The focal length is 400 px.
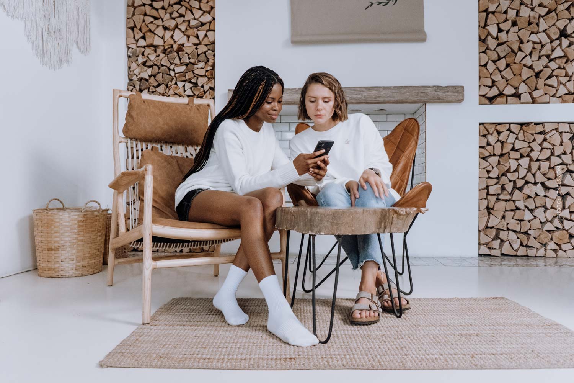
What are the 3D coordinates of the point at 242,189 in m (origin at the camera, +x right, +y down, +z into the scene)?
(-0.17, -0.01, 1.52)

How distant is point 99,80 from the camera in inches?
124

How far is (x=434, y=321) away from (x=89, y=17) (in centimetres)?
313

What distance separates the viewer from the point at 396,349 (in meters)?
1.18

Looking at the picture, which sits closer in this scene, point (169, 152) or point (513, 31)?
point (169, 152)

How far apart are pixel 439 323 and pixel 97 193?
8.85 feet

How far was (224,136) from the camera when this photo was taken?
5.26 ft

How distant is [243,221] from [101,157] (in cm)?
227

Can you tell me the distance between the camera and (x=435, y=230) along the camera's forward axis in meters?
3.04

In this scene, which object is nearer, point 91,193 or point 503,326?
point 503,326

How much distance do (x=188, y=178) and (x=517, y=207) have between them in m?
2.56

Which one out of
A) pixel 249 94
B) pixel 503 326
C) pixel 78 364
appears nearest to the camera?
pixel 78 364

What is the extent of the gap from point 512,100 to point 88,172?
3.23 meters

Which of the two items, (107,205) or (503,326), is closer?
(503,326)

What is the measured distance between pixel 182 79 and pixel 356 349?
103 inches

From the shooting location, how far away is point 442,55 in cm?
302

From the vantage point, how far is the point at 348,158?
178 centimetres

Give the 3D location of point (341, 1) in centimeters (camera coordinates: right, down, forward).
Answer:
(41, -141, 302)

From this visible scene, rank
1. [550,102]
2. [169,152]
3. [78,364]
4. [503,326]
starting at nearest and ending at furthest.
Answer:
[78,364] < [503,326] < [169,152] < [550,102]

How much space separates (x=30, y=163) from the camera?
2.45 meters

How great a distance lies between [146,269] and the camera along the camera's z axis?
1464 mm

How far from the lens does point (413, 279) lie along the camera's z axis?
2268 millimetres

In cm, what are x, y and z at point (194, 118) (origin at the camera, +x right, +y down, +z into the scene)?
(-49, -39, 215)
